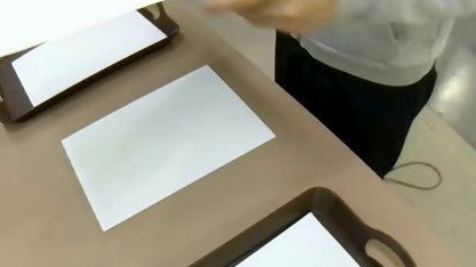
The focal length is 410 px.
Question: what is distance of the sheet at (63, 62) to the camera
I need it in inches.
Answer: Roughly 32 inches

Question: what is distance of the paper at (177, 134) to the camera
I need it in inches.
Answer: Roughly 26 inches

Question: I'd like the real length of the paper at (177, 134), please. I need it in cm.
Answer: Roughly 29 centimetres

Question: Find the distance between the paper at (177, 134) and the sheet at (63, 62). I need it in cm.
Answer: Roughly 34 centimetres

